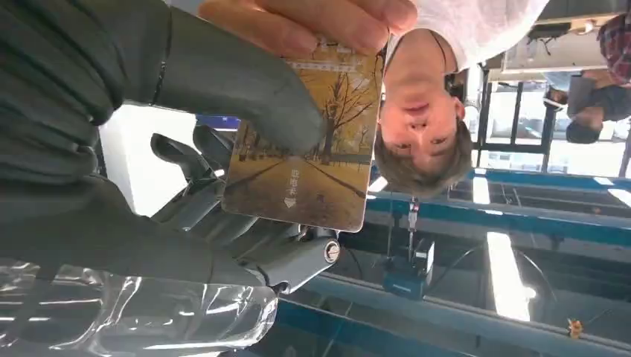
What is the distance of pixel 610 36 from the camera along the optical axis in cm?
141.6

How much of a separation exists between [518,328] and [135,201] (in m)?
3.128

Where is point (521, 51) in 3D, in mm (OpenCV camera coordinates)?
(1469, -925, 2283)

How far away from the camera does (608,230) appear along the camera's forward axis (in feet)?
10.299

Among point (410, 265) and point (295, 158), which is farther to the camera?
point (410, 265)

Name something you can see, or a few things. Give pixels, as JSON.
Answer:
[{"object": "card", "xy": [312, 156]}]

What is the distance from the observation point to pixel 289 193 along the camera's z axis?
0.389ft

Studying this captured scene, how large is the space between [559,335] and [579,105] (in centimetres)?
152.9

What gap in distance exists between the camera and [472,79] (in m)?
1.801

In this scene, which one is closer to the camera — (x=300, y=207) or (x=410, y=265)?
(x=300, y=207)

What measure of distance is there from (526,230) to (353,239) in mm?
1880

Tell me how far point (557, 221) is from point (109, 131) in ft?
14.700

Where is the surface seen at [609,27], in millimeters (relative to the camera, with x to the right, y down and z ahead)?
(1300, -677, 1416)

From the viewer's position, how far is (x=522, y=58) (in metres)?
2.295

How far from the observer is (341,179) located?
0.117 m

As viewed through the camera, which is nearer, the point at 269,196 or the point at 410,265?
the point at 269,196

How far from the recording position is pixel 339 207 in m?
0.117

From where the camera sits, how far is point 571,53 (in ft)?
7.130
